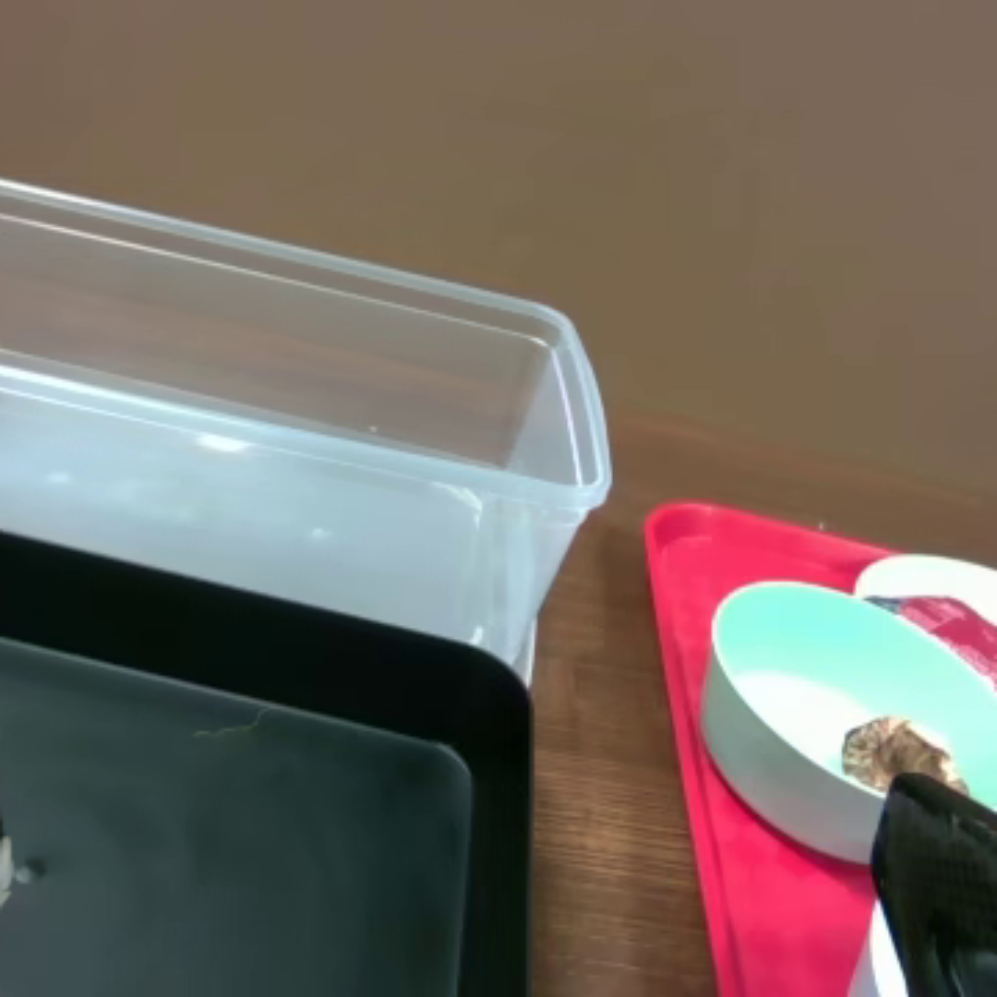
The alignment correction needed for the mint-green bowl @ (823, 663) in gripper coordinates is 161 mm right and 158 mm down.
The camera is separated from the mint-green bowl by 383 mm.
